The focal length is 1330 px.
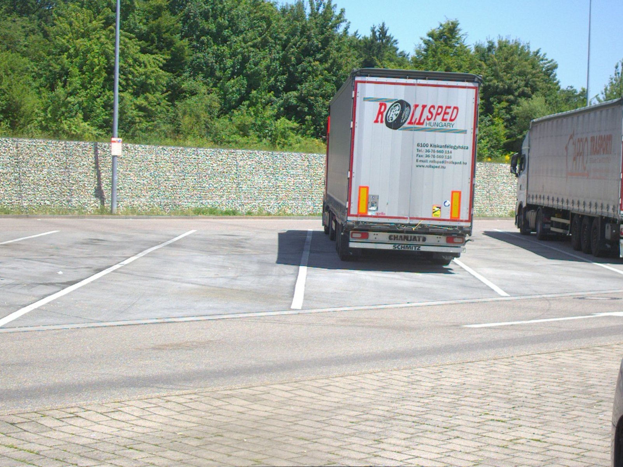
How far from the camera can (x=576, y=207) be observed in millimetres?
38857

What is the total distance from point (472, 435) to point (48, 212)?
125 feet

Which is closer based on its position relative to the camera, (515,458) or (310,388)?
(515,458)

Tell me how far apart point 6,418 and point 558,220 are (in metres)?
35.6

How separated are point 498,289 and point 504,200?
136 feet

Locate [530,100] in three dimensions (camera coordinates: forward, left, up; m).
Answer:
(70.64, -11.62, 7.01)

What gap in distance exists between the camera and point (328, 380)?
10091 millimetres

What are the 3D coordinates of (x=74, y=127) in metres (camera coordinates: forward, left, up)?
(50.38, 8.93, 3.97)

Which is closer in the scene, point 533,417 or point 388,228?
point 533,417

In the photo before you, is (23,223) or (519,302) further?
(23,223)

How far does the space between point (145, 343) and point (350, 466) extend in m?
7.42

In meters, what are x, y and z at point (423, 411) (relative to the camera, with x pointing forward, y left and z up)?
(8.83, -0.74, -1.17)

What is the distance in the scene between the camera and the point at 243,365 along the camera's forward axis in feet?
40.0

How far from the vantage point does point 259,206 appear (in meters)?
53.2

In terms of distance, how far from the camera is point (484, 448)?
778cm

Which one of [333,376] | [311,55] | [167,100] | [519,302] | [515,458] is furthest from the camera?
[311,55]

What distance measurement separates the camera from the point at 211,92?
54.1 metres

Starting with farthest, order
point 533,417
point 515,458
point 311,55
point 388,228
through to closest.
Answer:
point 311,55 → point 388,228 → point 533,417 → point 515,458

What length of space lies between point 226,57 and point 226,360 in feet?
146

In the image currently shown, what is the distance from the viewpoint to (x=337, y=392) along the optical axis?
31.6 ft

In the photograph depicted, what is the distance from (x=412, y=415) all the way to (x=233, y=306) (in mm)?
10510

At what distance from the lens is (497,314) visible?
18.6 metres

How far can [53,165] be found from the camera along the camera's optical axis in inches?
1847
